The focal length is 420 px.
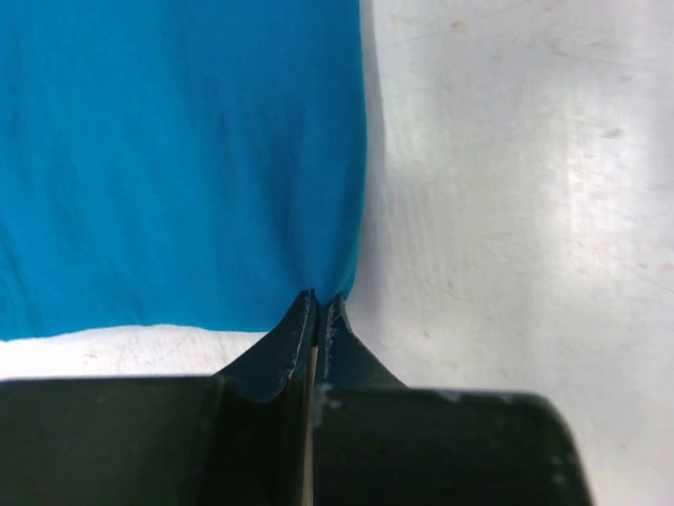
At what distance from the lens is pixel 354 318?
0.174 metres

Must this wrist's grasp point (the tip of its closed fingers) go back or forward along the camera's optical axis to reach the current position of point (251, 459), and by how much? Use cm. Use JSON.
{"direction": "back", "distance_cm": 9.8}

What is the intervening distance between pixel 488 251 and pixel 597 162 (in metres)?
0.046

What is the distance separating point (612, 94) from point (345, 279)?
110 millimetres

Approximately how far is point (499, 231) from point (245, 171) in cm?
9.9

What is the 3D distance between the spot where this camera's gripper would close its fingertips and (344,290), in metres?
0.021

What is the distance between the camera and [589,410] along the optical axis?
16.3 cm

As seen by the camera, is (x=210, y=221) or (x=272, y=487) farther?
(x=210, y=221)

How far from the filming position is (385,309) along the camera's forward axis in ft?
0.558

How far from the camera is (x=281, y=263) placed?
0.553 feet

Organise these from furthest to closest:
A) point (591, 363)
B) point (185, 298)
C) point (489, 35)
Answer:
1. point (185, 298)
2. point (591, 363)
3. point (489, 35)

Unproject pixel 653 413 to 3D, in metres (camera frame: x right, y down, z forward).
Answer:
(0.122, 0.060, 0.157)

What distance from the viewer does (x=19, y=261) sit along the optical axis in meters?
0.200

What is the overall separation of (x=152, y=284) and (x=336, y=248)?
90mm

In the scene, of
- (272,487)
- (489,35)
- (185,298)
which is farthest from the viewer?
(185,298)

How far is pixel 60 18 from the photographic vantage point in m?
0.161

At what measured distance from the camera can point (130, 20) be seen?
155 millimetres

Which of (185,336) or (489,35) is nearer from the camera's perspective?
(489,35)

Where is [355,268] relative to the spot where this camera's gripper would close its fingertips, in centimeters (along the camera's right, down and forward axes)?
(1.3, -1.3, 1.8)

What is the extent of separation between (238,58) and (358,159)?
0.188ft

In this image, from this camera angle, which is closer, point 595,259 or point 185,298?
point 595,259

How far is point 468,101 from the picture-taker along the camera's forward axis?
0.143 m

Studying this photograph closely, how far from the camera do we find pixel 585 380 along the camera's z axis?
16.0cm

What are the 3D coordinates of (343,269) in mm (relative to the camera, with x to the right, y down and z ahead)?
(4, 5, 163)

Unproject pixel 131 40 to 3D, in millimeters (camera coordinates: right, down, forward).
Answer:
(-78, -83, 157)

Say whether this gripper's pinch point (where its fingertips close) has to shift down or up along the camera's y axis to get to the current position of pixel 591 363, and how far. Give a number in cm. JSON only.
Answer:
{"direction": "down", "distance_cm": 2.3}

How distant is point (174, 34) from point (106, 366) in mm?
163
